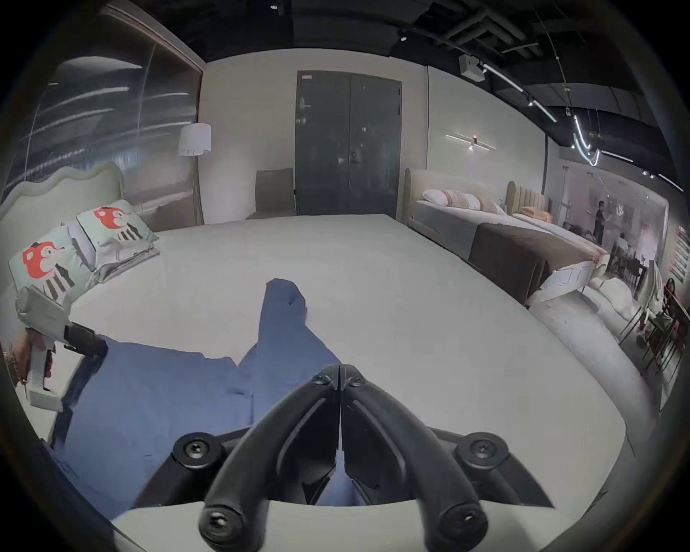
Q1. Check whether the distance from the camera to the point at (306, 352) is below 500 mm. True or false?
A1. True.

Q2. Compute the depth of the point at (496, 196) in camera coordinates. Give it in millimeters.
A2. Approximately 2812 mm.

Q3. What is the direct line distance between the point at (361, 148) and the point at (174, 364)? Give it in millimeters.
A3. About 2898 mm apart.

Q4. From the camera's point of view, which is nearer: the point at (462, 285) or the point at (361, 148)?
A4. That's the point at (462, 285).

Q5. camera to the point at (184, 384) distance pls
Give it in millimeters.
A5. Roughly 195 mm.

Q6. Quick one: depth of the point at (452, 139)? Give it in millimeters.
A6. Its depth is about 2424 mm.

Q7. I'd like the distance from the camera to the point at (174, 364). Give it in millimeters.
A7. Looks like 218 mm.

